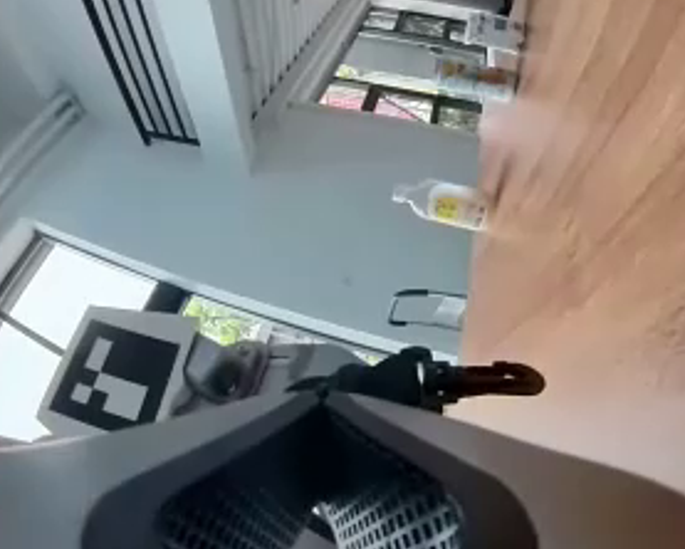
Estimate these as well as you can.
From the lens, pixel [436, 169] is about 3.19 m away.
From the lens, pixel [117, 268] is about 3.16 m away.
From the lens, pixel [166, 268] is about 2.88 m away.
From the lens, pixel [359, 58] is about 4.49 m away.
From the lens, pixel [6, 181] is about 2.85 m away.
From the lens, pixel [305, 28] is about 3.76 m away.
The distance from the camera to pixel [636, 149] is 0.20 m.
